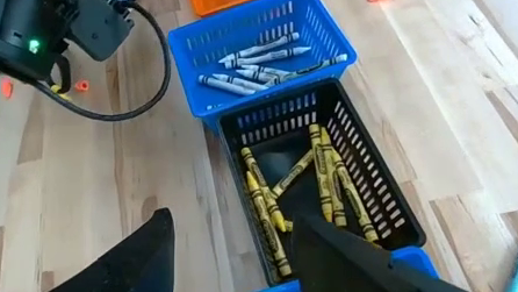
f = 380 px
What is the Euclidean distance from the gripper fingertips to the black basket @ (324, 186)? Report lengths in centimeters. Just the number. 23.8
